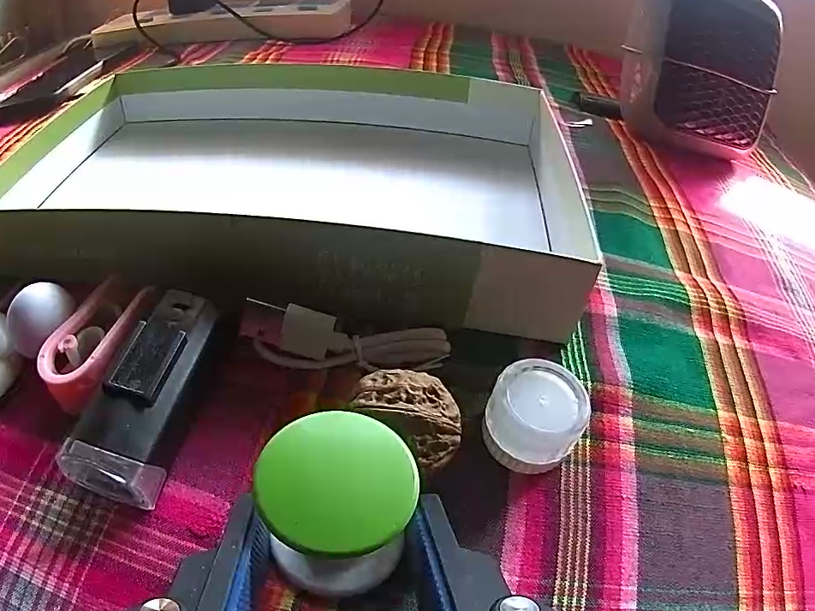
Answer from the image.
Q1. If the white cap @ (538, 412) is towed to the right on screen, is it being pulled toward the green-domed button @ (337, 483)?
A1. no

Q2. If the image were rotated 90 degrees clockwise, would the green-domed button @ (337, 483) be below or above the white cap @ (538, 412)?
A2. above

